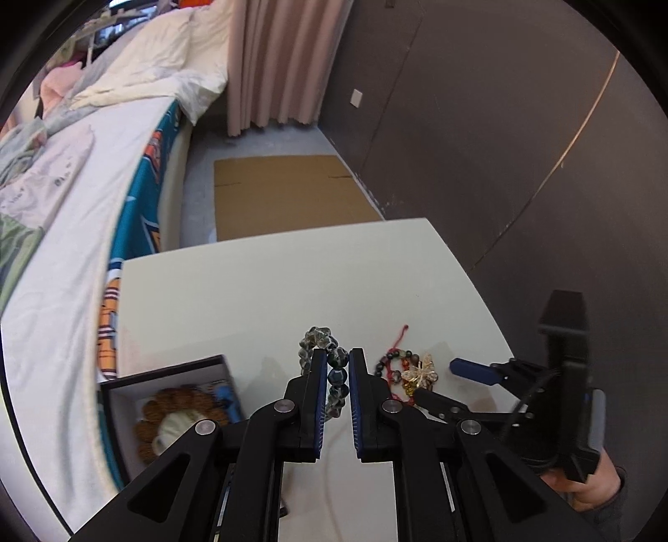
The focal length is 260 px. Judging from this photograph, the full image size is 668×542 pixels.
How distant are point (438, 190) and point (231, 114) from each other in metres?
1.086

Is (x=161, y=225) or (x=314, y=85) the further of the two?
(x=314, y=85)

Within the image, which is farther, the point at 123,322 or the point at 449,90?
the point at 449,90

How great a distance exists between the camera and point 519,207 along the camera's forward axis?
0.528m

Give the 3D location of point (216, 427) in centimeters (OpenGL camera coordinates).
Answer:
(-3.5, -4.1, -6.3)

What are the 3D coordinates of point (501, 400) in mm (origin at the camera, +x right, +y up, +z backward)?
(203, -136, -246)

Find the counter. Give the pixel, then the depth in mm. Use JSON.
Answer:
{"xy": [259, 292], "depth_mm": 256}

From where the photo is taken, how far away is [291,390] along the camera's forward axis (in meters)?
0.091

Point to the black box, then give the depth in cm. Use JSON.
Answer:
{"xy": [167, 371], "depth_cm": 14.1}

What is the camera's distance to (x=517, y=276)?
57.6 centimetres

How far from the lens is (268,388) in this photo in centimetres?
20.7

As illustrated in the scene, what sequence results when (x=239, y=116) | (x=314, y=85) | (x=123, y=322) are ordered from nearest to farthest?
(x=123, y=322) < (x=239, y=116) < (x=314, y=85)

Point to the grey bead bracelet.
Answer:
[330,363]

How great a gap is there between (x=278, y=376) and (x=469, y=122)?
0.836m

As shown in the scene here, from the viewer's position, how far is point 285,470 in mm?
170

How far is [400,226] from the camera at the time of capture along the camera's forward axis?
1.205 feet

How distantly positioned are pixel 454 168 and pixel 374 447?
85.6 cm

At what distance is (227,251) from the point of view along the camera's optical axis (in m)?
0.274

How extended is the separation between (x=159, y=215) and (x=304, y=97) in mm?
1281

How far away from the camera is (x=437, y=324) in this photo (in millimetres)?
287
